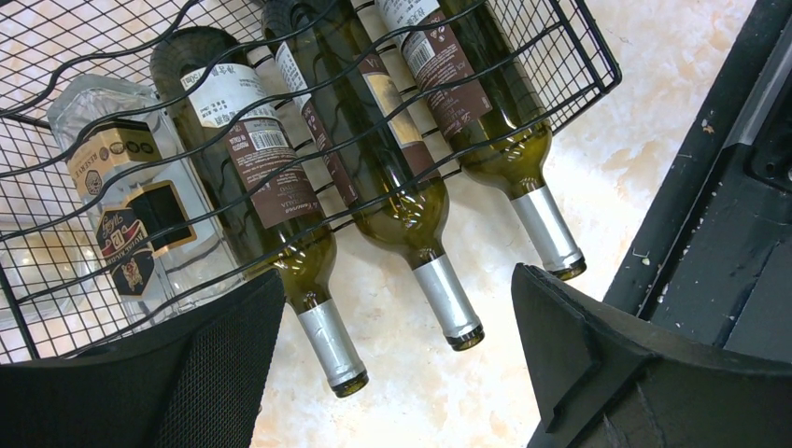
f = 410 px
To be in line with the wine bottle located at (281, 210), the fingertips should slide 8.4 centimeters to the left.
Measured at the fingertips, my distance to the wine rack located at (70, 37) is 43.0 centimeters.
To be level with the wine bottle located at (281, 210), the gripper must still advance 10.6 centimeters.
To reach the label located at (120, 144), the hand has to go left.
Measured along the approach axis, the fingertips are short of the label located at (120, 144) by 14.7 centimeters.
